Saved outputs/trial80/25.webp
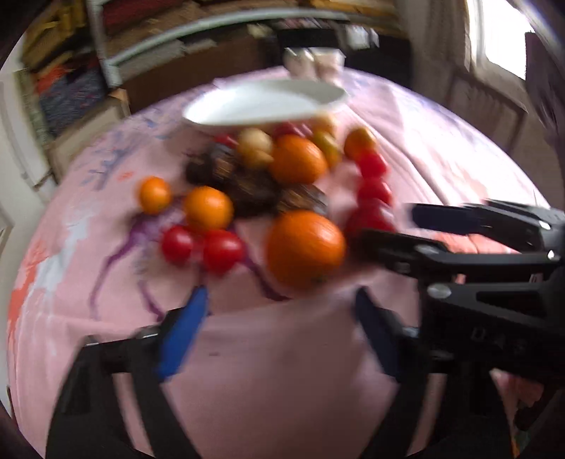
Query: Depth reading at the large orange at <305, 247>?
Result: Around 10.6 cm
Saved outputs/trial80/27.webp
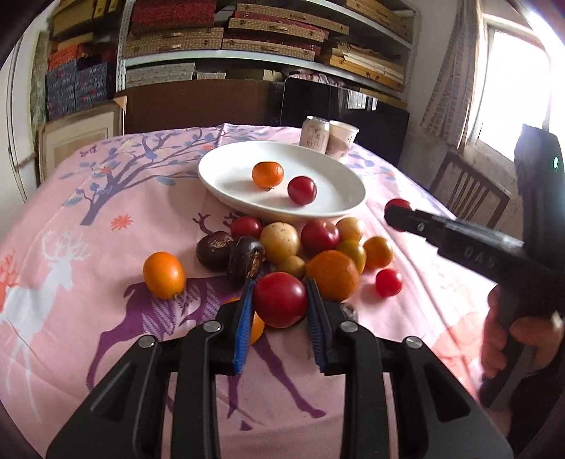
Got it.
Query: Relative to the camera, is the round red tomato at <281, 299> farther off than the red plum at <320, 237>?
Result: No
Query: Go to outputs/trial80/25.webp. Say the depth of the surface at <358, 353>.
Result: Around 9.9 cm
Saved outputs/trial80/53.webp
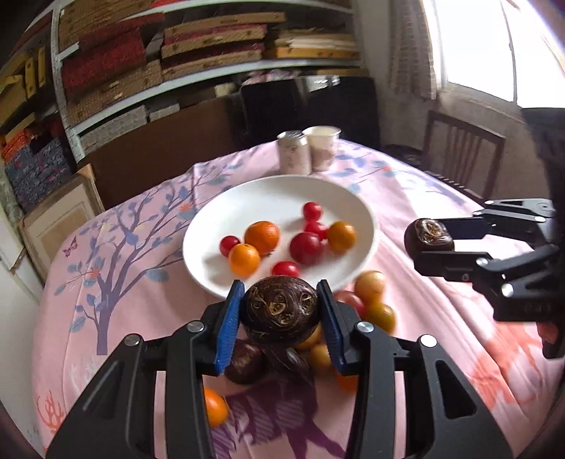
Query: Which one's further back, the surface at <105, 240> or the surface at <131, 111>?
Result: The surface at <131, 111>
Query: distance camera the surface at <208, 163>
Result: Around 56.3 cm
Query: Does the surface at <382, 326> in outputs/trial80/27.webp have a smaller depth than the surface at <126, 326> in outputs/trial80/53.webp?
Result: Yes
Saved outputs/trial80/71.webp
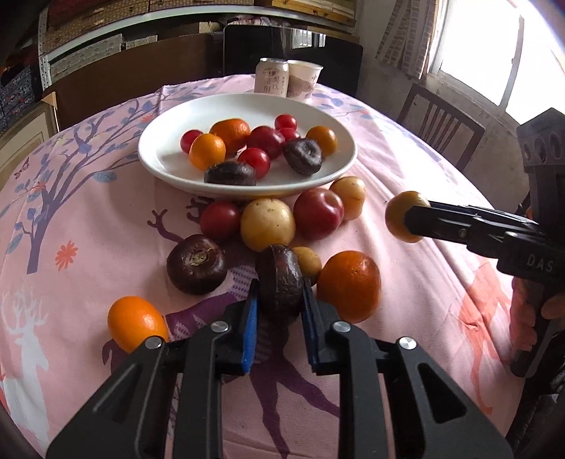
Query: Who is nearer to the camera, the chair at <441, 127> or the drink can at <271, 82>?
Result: The drink can
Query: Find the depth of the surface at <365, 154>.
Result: Around 28.1 cm
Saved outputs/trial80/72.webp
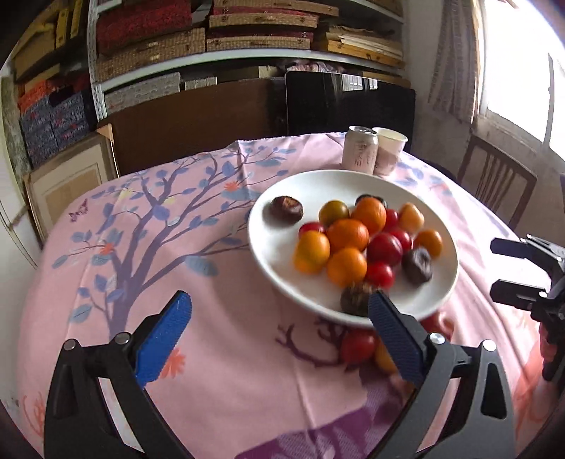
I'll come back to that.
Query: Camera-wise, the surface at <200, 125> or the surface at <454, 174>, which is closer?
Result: The surface at <200, 125>
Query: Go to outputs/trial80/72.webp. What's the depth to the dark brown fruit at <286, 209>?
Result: Around 26.0 cm
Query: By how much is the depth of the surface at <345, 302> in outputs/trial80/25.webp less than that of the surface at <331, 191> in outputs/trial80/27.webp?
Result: 22.4 cm
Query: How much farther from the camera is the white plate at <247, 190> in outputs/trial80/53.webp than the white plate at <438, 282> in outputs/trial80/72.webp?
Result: 18.8 cm
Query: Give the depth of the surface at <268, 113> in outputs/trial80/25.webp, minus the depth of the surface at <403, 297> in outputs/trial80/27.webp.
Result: 10.4 cm
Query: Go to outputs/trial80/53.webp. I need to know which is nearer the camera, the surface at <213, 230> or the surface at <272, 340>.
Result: The surface at <272, 340>
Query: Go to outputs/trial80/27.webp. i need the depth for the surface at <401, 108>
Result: Around 124.1 cm
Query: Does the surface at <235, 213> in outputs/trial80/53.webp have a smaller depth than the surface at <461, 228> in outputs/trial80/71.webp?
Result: No
